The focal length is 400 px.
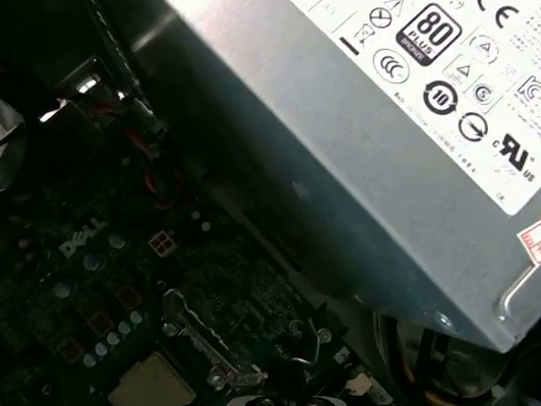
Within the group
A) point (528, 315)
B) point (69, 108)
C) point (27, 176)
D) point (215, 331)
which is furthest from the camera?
point (215, 331)

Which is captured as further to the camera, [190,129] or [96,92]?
[96,92]

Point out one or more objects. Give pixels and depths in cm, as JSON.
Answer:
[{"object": "grey power box", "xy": [359, 147], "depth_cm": 7.6}]

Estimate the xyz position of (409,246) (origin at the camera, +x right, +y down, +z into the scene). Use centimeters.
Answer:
(2.5, 0.8, 7.4)

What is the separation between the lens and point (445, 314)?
0.267 feet

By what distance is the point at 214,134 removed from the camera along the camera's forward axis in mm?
142

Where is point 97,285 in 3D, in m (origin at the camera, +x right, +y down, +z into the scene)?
(-0.089, 0.042, 0.202)

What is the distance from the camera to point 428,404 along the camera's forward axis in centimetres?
19.7

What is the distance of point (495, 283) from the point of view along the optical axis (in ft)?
0.243

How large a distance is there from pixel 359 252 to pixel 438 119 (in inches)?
1.48

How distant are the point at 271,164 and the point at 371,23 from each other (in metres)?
0.042

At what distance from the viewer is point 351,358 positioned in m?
0.205

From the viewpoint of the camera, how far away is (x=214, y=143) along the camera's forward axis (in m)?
0.155

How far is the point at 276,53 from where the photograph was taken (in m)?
0.077

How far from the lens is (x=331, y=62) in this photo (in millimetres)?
78

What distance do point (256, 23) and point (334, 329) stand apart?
0.559ft

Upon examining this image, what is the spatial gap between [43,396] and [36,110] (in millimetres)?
149

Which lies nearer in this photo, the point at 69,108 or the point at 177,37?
the point at 177,37
